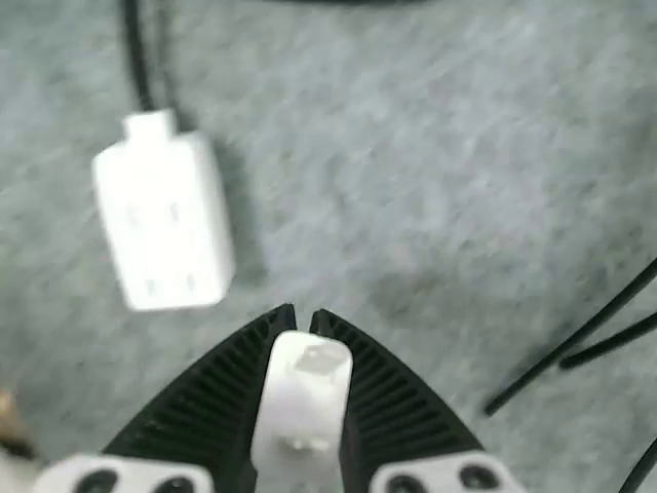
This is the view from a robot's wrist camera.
| the white plug at (302, 395) range from camera (inches) | 4 |
| camera-to-outlet socket at (165, 225) distance (inches) | 5 |
| deeper object, point (198, 25) vs point (266, 291) | point (266, 291) |
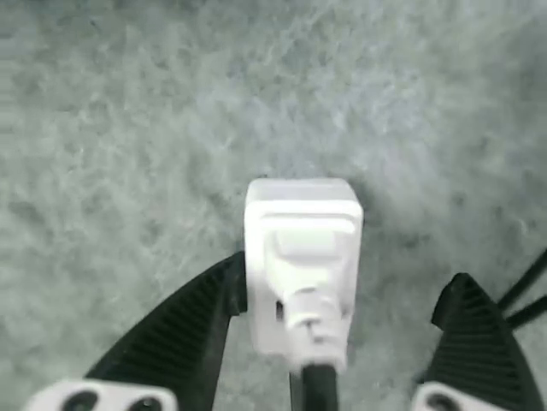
| point (195, 261) range from camera (inches) | 5 |
| camera-to-white socket at (298, 248) distance (inches) | 4 |
| deeper object, point (106, 297) vs point (485, 356) | point (106, 297) |
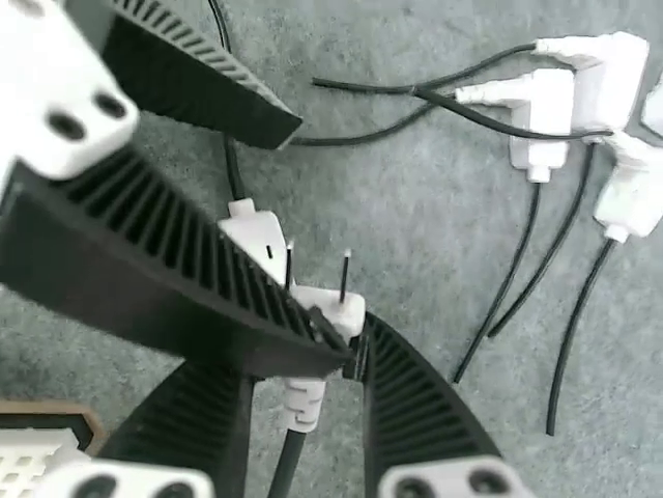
| the white two-prong plug at (334, 305) range from camera (inches) | 4 |
| camera-to-point (554, 419) distance (inches) | 12 |
| deeper object, point (98, 201) vs point (146, 104) | point (146, 104) |
